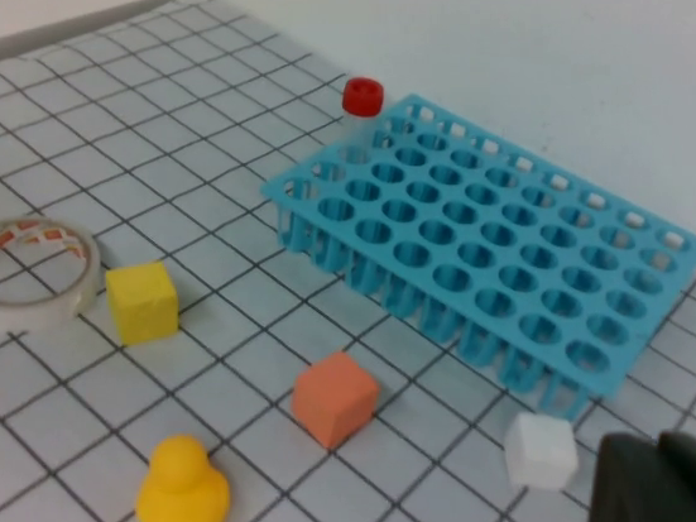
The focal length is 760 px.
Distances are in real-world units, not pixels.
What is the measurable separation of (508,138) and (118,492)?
45.1 cm

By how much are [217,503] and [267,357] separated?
11.3cm

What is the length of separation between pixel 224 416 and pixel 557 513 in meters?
0.196

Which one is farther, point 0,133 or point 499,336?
point 0,133

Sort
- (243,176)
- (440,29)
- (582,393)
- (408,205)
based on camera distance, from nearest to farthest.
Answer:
1. (582,393)
2. (408,205)
3. (243,176)
4. (440,29)

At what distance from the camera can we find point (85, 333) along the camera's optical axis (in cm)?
46.3

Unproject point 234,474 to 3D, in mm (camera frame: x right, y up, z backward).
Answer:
(-62, -116, -411)

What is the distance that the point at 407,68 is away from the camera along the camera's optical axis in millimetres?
725

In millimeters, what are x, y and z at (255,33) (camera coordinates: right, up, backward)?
(-93, 230, -777)

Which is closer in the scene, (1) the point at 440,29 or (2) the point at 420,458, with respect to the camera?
(2) the point at 420,458

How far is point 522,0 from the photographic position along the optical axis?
24.34 inches

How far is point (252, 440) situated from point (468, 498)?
12.5 cm

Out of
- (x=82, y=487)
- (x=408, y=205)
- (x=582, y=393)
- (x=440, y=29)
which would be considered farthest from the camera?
(x=440, y=29)

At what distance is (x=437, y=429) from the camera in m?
0.457

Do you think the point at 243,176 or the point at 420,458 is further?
the point at 243,176

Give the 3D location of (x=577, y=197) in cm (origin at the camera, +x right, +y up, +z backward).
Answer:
(17.3, 4.8, -58.2)

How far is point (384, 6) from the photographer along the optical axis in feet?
2.331

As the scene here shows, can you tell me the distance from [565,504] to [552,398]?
66 mm

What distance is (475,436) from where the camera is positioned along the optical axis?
459 mm

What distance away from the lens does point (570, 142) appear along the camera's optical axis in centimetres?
64.4

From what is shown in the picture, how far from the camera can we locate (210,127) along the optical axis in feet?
2.128

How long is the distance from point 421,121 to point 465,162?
0.052m

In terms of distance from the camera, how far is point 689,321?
0.569 metres
